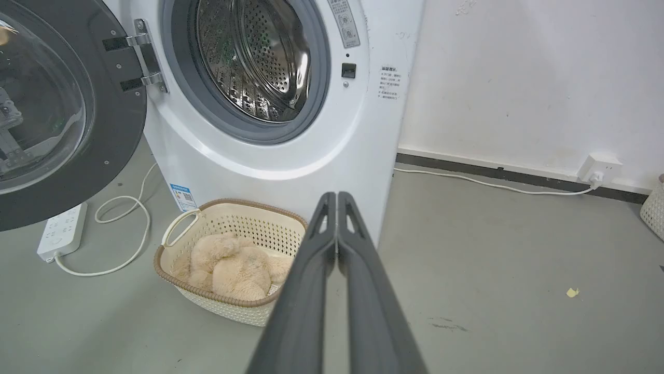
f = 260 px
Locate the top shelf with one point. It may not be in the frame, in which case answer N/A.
N/A

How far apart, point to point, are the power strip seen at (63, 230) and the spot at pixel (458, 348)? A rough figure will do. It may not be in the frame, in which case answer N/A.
1.10 m

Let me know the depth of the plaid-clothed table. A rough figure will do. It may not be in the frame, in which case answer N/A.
N/A

